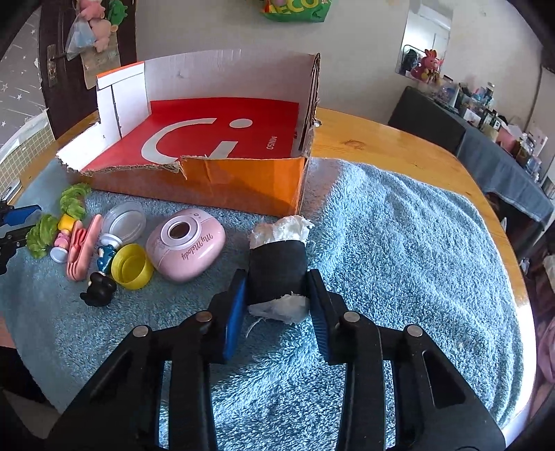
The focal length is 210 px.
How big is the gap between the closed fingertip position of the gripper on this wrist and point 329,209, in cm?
7.4

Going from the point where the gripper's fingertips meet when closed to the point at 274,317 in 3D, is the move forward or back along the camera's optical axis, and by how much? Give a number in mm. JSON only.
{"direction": "back", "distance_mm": 26}

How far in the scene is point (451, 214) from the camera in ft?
0.600

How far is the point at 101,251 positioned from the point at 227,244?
102mm

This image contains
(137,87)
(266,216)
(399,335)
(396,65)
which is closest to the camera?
(399,335)

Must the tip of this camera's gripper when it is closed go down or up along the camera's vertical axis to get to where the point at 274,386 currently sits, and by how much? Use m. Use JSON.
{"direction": "down", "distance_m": 0.045}

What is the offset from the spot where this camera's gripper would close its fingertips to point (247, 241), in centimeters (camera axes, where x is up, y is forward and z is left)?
(2.3, 1.4, 2.1)

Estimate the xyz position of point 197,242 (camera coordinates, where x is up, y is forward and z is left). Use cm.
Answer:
(-1.2, 11.9, 4.7)

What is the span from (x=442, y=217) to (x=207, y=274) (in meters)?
0.228

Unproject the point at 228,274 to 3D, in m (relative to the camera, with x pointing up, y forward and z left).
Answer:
(-0.032, 0.127, 0.030)

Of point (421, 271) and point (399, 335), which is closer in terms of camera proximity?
point (399, 335)

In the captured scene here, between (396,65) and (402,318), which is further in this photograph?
(396,65)

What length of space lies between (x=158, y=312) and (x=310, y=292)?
0.295 feet

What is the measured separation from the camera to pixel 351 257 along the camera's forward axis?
139 mm

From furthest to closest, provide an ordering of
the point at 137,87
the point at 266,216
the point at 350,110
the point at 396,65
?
the point at 350,110 > the point at 396,65 > the point at 137,87 > the point at 266,216

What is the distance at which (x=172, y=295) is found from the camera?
114 millimetres

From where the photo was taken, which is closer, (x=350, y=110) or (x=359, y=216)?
(x=359, y=216)

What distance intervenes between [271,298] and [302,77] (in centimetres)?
27.0

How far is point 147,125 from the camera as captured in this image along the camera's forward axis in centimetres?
26.8

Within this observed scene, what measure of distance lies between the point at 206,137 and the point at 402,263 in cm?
24.3

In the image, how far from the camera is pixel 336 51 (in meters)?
0.838

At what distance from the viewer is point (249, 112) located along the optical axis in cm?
27.2

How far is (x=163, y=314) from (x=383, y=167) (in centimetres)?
26.2

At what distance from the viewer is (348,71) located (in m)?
0.917

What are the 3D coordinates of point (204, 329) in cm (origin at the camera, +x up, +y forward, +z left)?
(-4.0, 7.0, 2.7)

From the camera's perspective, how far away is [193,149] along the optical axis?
21.8 centimetres

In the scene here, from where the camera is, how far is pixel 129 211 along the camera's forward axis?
0.489ft
